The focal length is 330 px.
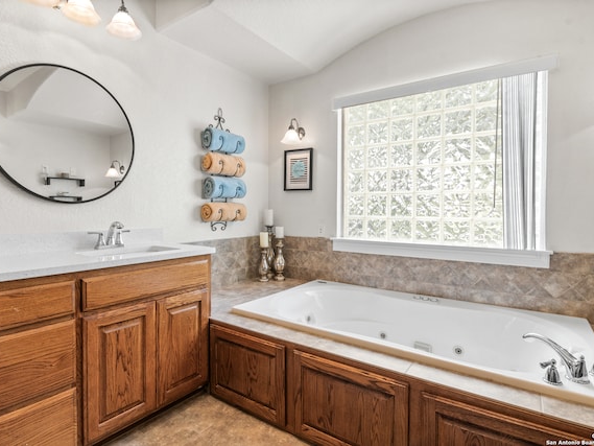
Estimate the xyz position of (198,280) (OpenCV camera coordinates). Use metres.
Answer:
(-0.65, 0.38, 2.20)

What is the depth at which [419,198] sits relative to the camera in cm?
280

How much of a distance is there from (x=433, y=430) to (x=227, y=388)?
1.31m

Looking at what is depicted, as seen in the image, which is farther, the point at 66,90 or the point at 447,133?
the point at 447,133

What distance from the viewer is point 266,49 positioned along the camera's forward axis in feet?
9.00

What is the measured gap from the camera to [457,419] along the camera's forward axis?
1.35m

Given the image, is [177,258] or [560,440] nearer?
[560,440]

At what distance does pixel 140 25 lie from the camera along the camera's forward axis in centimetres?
240

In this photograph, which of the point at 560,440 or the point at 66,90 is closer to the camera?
the point at 560,440

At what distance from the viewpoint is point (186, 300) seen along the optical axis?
2.12 m

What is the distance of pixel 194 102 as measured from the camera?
280 cm

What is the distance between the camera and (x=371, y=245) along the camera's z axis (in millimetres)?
2916

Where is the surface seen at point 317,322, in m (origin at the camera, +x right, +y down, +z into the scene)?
(0.18, 0.84, 2.76)

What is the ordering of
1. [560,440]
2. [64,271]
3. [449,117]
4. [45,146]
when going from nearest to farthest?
1. [560,440]
2. [64,271]
3. [45,146]
4. [449,117]

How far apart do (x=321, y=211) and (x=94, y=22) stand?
2.19m

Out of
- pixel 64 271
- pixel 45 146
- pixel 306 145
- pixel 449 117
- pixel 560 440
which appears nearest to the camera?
pixel 560 440

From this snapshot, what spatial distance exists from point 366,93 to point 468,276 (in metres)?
1.75

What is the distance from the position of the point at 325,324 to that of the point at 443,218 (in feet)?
4.34

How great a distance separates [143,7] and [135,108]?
2.41 ft

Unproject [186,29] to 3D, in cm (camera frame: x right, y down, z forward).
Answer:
(-83, -144, 246)

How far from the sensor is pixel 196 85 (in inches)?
111

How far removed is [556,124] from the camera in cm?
215

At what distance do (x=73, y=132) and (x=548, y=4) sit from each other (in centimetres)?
321
